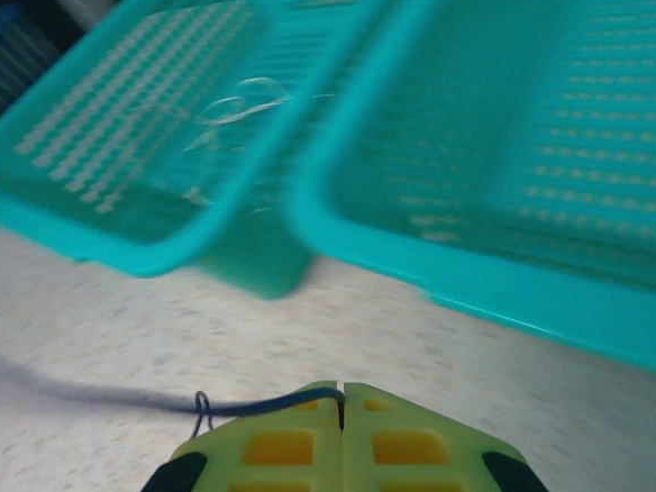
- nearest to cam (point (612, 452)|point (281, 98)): point (612, 452)
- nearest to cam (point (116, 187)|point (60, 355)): point (60, 355)
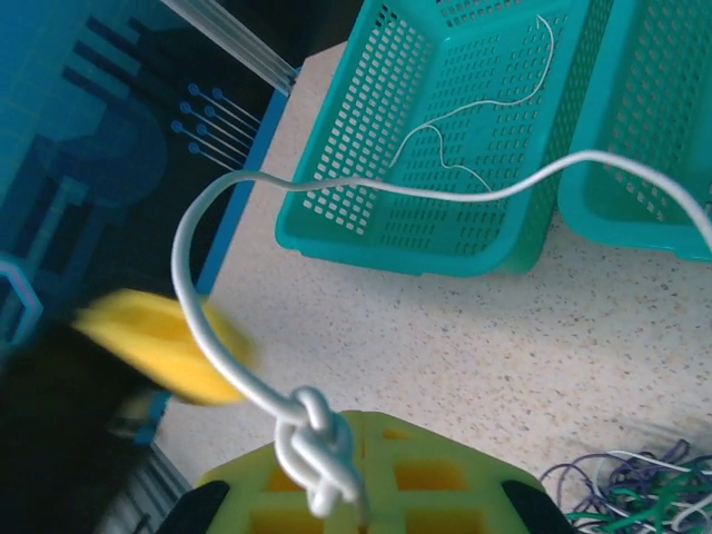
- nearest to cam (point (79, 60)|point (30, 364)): point (30, 364)
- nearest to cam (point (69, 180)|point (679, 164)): point (679, 164)
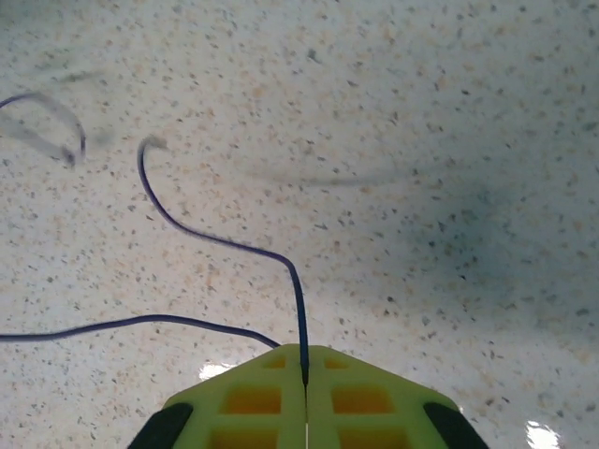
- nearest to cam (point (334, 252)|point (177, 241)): point (334, 252)
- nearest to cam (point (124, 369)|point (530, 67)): point (530, 67)
